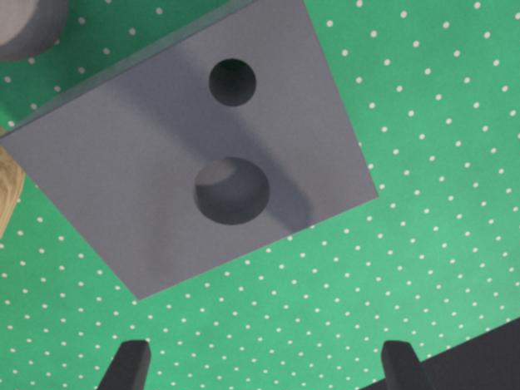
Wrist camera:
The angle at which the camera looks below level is 61°.
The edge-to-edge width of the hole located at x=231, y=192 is 2.2 cm.
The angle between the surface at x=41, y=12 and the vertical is 29°.
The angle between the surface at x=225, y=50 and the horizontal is 0°.
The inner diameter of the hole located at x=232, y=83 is 1.2 cm.
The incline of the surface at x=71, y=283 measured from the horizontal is 0°.
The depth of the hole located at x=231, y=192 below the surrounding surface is 0.8 cm.
